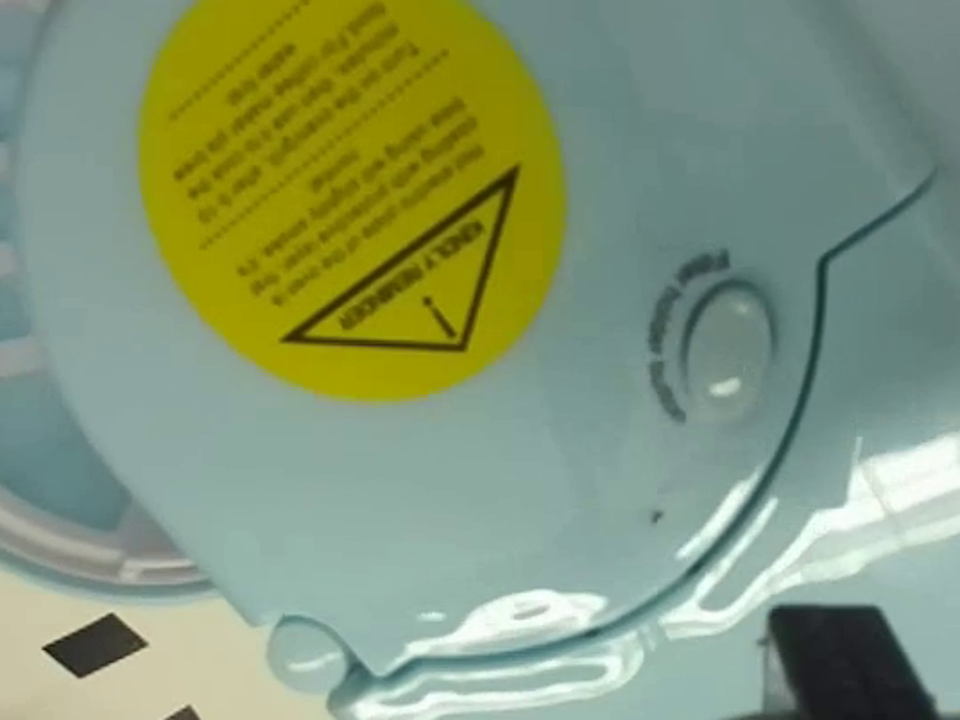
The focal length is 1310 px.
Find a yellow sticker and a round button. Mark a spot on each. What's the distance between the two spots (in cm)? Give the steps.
Yellow sticker: at (351, 158), depth ≈ 19.0 cm
Round button: at (726, 341), depth ≈ 19.3 cm
Difference in the image plane ≈ 6.0 cm
Depth difference = 19.3 − 19.0 = 0.3 cm
Distance = √(difference in the image plane² + depth difference²) = √(6.0² + 0.3²) = 6.0 cm
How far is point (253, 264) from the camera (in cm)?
20.0
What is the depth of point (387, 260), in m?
0.196
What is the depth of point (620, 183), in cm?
18.5
